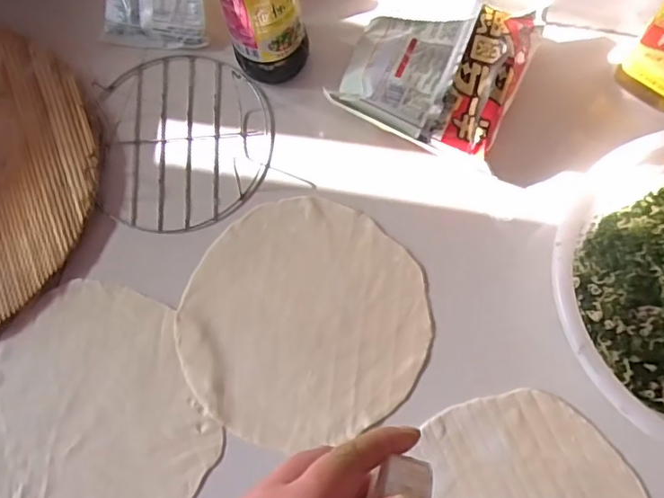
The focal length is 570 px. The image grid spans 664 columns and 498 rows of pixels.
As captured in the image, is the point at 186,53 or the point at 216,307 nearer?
the point at 216,307

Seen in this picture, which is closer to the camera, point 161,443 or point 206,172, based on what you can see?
point 161,443

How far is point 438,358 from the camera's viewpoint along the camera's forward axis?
490mm

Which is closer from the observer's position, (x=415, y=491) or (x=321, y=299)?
(x=415, y=491)

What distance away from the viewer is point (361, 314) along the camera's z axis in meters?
0.497

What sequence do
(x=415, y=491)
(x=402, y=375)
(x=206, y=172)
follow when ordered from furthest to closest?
1. (x=206, y=172)
2. (x=402, y=375)
3. (x=415, y=491)

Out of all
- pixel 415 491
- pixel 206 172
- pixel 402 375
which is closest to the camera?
pixel 415 491

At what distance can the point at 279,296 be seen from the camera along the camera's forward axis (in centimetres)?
50.5

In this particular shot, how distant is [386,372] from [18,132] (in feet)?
1.356

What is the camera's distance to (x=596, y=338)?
1.483 ft

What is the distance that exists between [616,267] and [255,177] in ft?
1.059

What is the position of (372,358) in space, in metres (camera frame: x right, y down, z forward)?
(0.035, 0.094, 0.487)

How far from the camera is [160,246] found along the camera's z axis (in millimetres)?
518

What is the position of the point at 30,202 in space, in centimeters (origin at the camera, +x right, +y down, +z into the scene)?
(-27.6, -4.2, 51.5)

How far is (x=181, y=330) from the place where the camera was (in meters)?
0.499

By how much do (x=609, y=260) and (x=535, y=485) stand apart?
191mm

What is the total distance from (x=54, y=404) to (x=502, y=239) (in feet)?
1.375

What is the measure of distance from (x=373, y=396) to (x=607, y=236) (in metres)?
0.237

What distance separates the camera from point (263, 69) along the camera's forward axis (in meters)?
0.536

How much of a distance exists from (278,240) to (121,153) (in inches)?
7.00

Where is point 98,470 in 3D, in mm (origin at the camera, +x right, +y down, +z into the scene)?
(-199, 188, 478)

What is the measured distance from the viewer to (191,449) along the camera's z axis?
0.479 metres

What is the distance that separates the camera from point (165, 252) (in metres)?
0.517
